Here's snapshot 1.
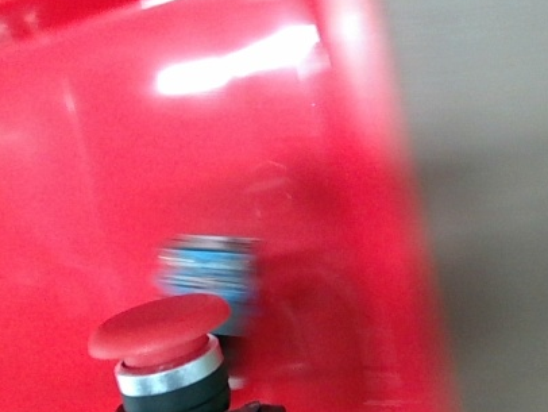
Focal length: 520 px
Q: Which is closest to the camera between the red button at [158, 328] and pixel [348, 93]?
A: The red button at [158, 328]
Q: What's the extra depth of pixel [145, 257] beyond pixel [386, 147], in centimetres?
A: 4.9 cm
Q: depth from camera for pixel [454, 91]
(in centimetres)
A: 22.5 cm
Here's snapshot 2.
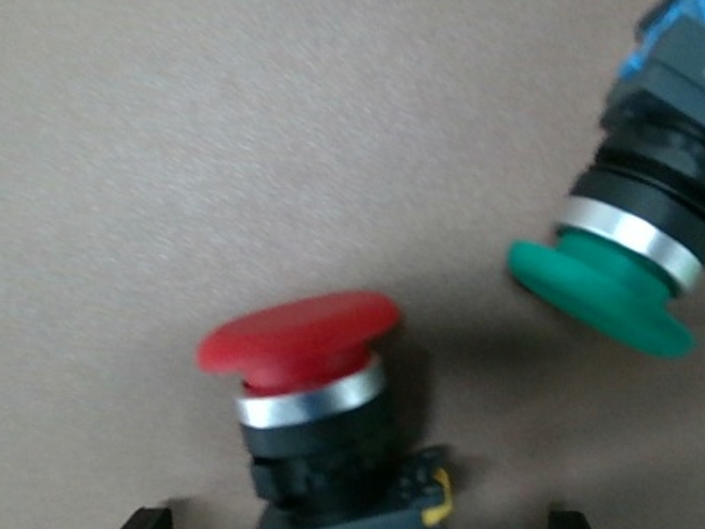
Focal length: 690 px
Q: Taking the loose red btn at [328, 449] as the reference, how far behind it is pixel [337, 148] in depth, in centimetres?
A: 2.2 cm
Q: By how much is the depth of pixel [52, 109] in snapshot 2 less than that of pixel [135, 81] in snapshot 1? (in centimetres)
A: 8.6 cm
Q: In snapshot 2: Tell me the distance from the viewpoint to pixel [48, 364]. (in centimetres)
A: 15.5 cm
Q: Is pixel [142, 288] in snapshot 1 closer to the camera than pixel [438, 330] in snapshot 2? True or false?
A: False
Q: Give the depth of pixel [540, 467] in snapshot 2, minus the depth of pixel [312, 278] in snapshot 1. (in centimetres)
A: -9.7 cm
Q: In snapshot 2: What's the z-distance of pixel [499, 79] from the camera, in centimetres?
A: 14.7 cm
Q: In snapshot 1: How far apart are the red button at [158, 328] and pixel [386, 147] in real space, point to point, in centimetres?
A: 11.5 cm
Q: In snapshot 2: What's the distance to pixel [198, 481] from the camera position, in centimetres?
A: 15.4 cm
